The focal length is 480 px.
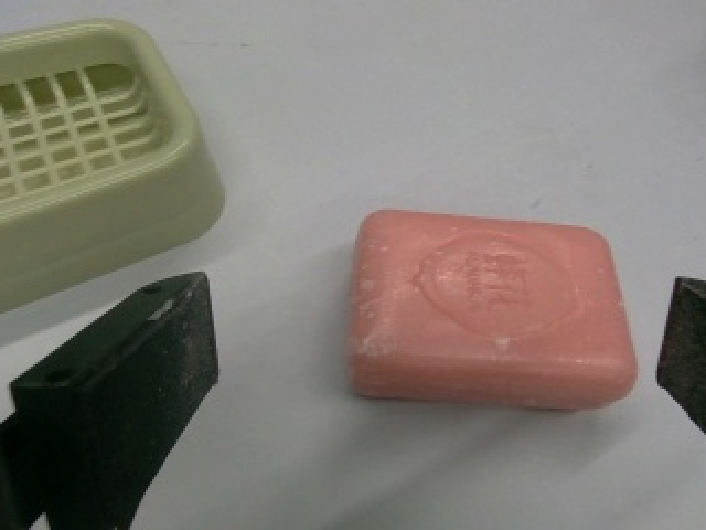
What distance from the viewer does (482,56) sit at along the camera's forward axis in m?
0.236

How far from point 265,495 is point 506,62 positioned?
219 mm

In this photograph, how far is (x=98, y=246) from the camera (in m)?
0.150

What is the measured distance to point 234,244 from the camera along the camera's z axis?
16.6cm

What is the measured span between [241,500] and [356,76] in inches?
7.06

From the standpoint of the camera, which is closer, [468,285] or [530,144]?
[468,285]

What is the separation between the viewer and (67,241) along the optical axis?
14.3 centimetres

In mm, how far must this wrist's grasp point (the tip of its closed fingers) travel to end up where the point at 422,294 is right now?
12

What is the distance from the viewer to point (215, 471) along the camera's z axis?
0.126m

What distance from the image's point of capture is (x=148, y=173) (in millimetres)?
141

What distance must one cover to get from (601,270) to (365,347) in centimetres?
7.0

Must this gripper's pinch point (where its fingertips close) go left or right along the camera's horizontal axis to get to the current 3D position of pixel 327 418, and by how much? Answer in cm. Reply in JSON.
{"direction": "left", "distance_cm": 2.5}

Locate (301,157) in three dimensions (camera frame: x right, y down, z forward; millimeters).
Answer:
(-20, -42, 190)

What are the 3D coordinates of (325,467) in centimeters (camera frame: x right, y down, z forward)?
(-0.7, 5.4, 12.8)

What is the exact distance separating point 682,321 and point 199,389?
87 millimetres

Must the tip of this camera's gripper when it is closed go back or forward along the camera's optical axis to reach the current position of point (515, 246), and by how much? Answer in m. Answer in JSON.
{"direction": "forward", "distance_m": 0.021}

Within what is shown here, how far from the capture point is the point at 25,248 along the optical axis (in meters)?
0.138

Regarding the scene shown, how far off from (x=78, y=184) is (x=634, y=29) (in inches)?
11.45

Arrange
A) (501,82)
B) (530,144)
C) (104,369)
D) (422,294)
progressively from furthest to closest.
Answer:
(501,82) > (530,144) > (422,294) > (104,369)

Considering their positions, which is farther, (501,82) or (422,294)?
(501,82)

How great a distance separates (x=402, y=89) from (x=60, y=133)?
0.136m

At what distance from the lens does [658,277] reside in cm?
16.6

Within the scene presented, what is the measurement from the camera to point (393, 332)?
0.387ft

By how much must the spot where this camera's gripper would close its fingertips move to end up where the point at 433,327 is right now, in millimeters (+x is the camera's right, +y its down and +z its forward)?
(2, 9, 7)

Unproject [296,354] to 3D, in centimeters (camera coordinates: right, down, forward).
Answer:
(-1.7, 2.7, 14.5)

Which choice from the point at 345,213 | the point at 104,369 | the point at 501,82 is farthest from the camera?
the point at 501,82
